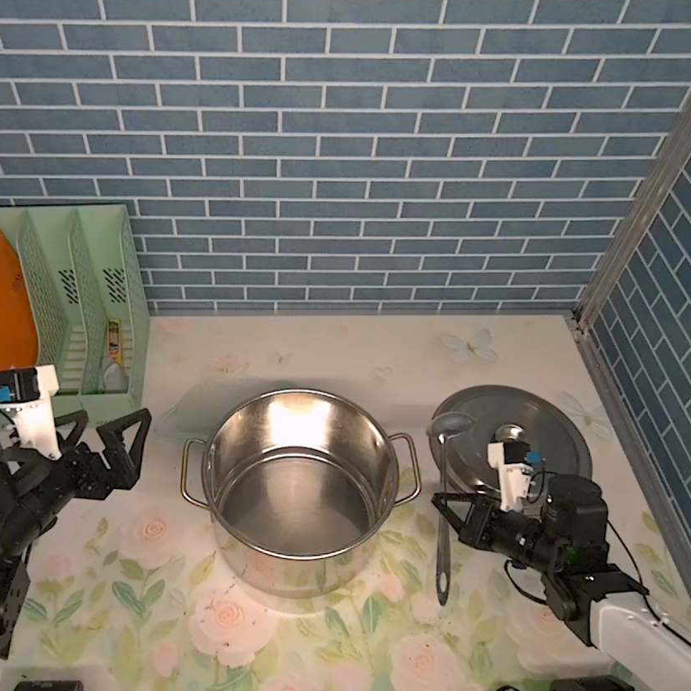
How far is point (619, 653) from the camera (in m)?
0.585
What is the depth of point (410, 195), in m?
1.055
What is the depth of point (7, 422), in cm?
56.3
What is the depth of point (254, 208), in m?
1.073
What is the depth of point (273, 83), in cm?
90.4
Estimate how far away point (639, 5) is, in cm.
83.3
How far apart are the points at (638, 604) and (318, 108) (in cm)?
77.1
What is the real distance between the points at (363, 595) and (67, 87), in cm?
86.3
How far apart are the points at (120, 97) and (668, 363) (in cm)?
98.9
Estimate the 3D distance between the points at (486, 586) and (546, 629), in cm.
9.2
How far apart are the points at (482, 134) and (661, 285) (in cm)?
41.4
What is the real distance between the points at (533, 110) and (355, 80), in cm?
28.6
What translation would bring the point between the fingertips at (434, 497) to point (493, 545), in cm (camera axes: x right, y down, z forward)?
5.0, 4.0, -9.1
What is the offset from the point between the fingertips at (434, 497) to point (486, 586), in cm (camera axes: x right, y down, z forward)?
8.2, 13.5, 2.9
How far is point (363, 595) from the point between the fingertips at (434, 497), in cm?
17.4
